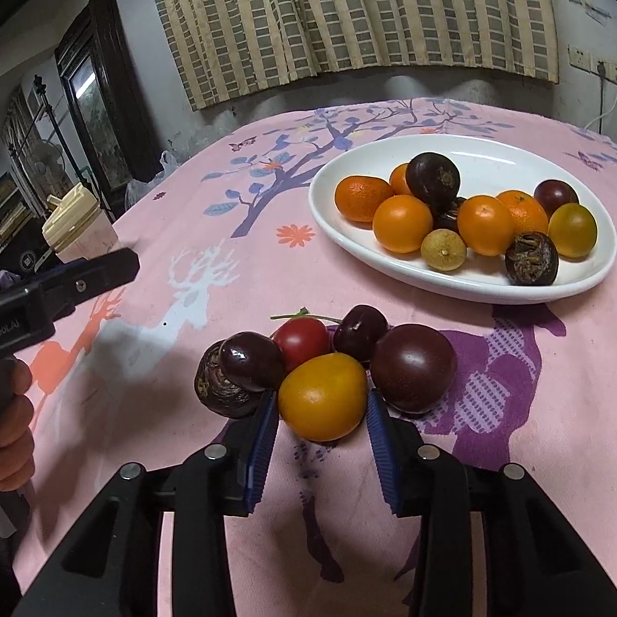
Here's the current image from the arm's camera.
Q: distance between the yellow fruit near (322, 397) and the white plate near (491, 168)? Approximately 28.8 cm.
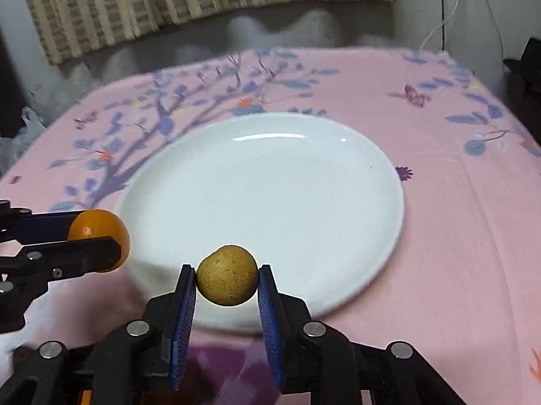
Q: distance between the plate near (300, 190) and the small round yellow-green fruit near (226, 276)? Approximately 17.9 cm.
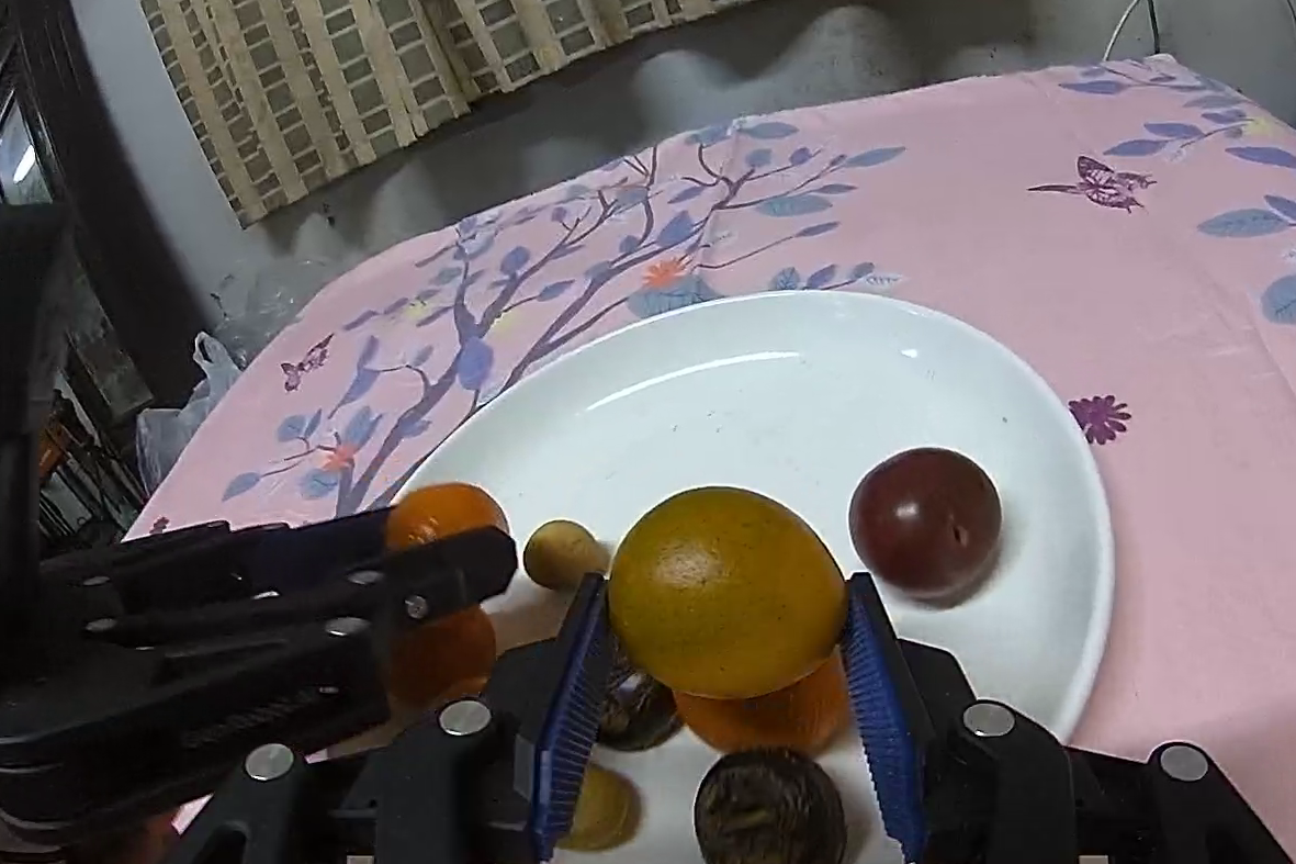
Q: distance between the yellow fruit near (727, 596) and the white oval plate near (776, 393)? Approximately 17.4 cm.
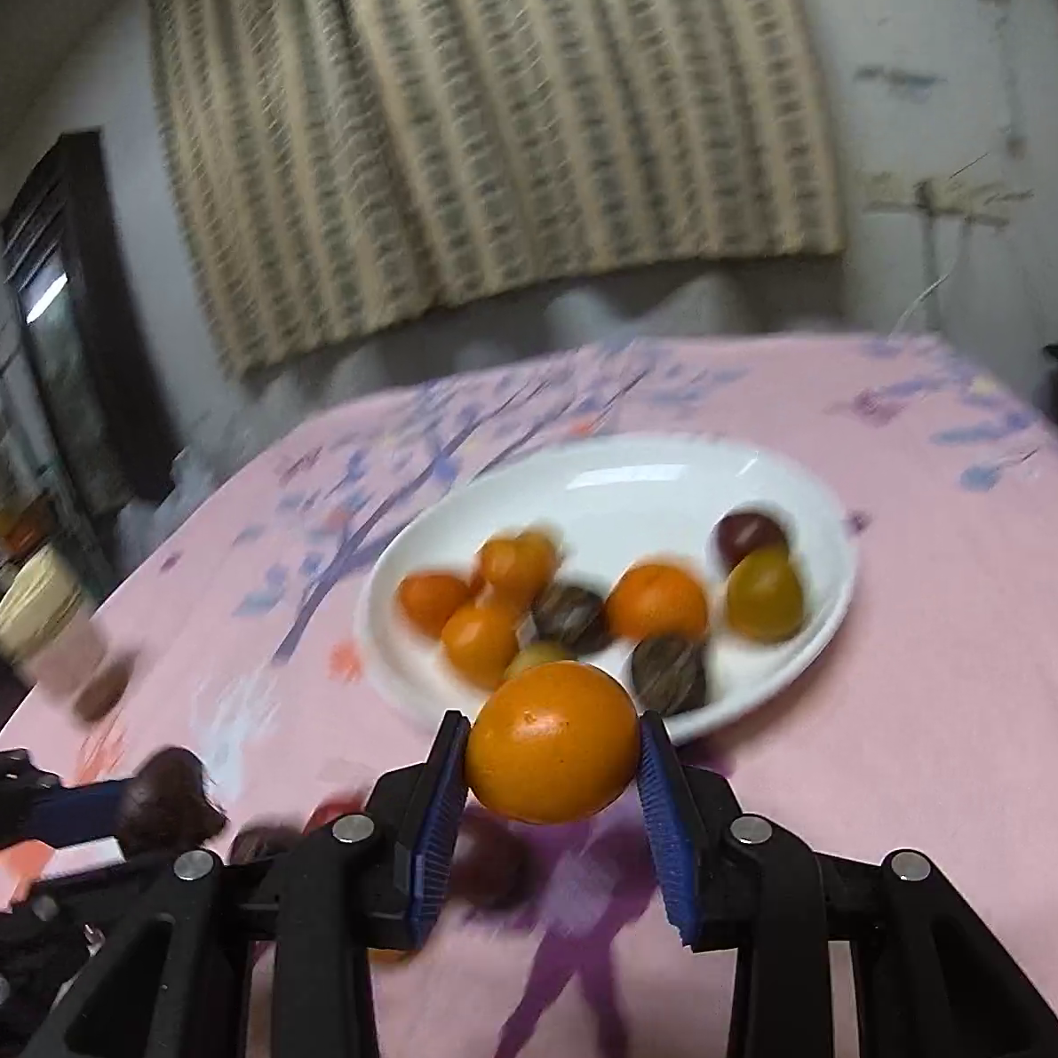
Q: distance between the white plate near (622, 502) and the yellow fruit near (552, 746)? Approximately 26.8 cm.
